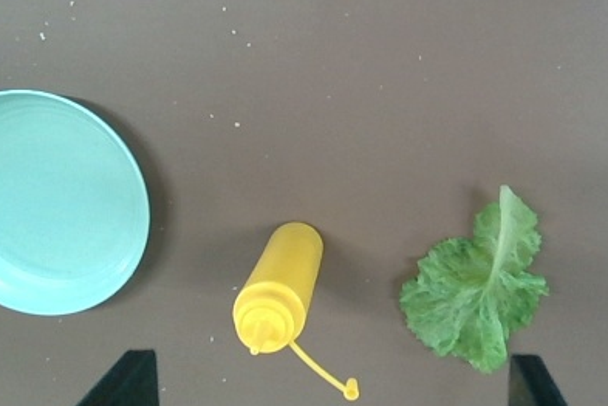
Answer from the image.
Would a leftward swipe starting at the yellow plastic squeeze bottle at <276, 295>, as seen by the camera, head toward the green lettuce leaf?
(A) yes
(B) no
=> (B) no
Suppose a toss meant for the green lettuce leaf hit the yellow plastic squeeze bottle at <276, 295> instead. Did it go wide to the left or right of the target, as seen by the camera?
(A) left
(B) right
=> (A) left
